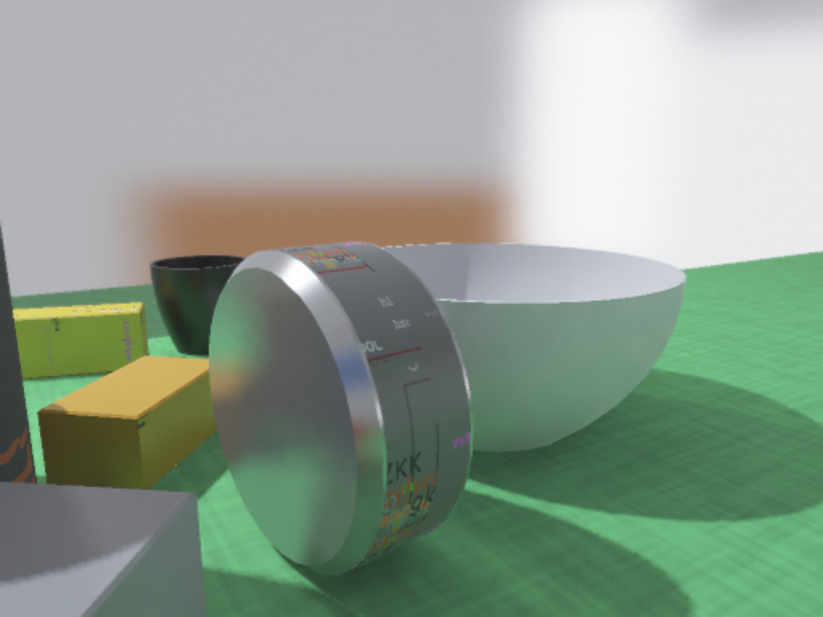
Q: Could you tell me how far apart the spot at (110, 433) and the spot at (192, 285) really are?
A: 147 millimetres.
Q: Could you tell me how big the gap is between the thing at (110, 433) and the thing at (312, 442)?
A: 28 millimetres.
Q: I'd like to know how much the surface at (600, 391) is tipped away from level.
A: 61°.
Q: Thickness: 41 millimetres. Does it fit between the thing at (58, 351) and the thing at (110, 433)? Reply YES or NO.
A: YES.
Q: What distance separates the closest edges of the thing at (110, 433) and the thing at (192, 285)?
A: 80 millimetres.
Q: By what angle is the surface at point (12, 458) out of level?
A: 90°.
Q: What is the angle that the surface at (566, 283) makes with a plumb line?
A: 14°.
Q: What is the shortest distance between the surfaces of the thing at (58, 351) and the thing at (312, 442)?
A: 152 millimetres.
